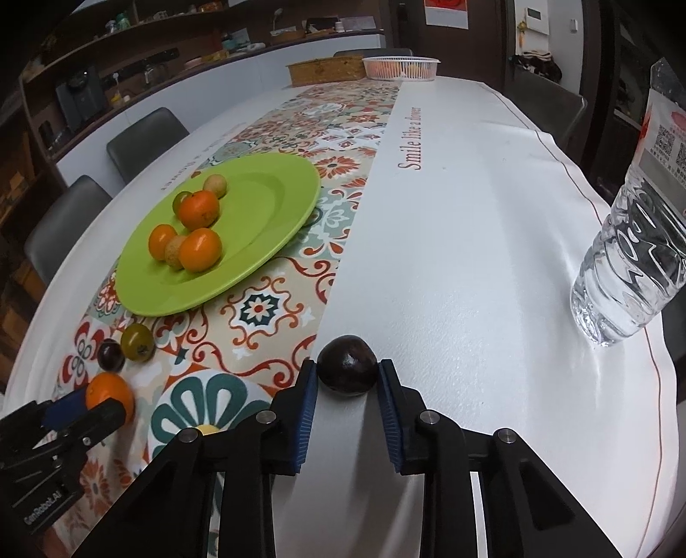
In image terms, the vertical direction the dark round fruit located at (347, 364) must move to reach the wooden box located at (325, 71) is up.
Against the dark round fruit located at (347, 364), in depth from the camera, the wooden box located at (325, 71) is farther.
